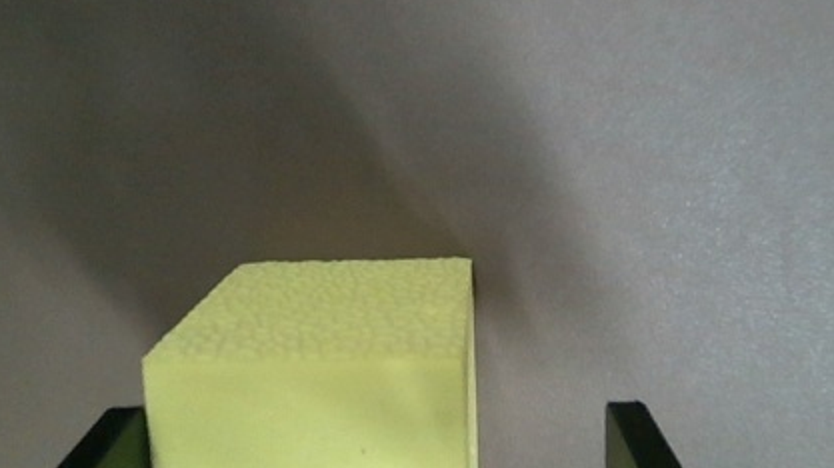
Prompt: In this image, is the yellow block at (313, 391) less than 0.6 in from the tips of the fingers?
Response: No

